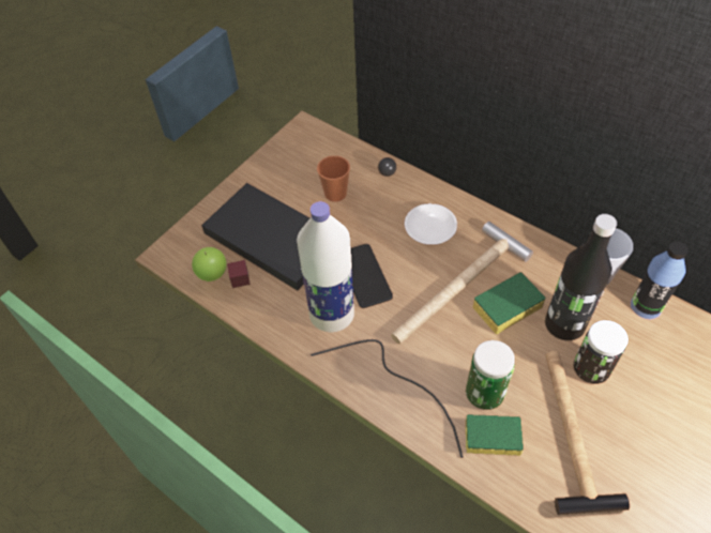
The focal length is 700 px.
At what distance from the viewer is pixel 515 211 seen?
1845 mm

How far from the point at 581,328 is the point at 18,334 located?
176.9cm

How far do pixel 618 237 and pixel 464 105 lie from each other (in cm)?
53.7

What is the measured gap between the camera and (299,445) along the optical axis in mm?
1984

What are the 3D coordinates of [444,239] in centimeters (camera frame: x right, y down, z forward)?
(18.3, -5.6, 145.1)

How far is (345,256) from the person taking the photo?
3.870 ft

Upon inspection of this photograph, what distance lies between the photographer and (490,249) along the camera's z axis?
141.6 centimetres

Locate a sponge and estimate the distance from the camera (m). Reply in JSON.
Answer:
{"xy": [494, 435], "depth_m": 1.186}

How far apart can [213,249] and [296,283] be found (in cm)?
18.0

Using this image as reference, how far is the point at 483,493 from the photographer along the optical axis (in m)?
1.157

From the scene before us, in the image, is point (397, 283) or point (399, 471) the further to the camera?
point (399, 471)

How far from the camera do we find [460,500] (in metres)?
1.883

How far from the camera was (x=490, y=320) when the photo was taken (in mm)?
1318

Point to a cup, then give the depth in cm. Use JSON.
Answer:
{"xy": [334, 170], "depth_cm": 153.1}

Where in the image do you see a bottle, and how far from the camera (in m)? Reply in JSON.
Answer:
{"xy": [660, 282], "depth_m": 1.248}

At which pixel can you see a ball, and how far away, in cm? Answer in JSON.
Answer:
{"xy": [387, 167], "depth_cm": 154.1}

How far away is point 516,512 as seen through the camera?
113.9cm

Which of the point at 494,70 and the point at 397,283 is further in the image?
the point at 494,70

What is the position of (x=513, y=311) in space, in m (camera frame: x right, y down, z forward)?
(0.293, 0.084, 1.317)

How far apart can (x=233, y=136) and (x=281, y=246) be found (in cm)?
141.5
